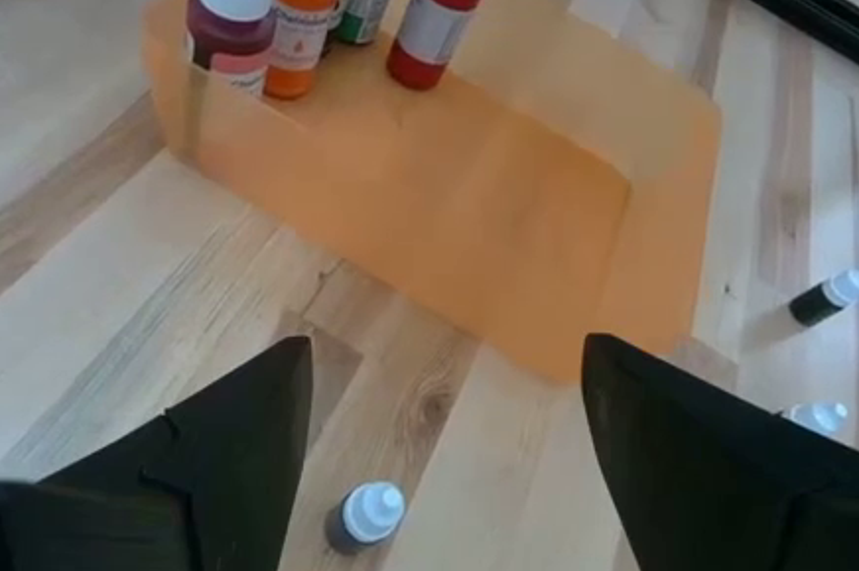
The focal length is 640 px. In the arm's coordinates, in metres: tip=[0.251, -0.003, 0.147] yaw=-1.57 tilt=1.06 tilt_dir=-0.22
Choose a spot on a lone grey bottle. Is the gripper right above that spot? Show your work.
Lone grey bottle: pixel (367, 516)
Where the gripper would land: (268, 565)
Gap right in the image ≈ 0.023 m
Gap up in the image ≈ 0.008 m
Image right, in the arm's axes = (cos(yaw), sin(yaw)) = (cos(-1.57), sin(-1.57)) = (0.001, -1.000)
Image up, in the arm's axes = (-sin(yaw), cos(yaw)) = (1.000, 0.001)
Move = gap right × image right + gap up × image up = 0.023 × (0.001, -1.000) + 0.008 × (1.000, 0.001) = (0.008, -0.023) m
Goal = tip + move = (0.251, -0.003) + (0.008, -0.023) = (0.259, -0.026) m
Distance to move = √(0.008² + (-0.023)²) = 0.024 m
Lined up (within 0.02 m)? 0.024 ≥ 0.02, so no
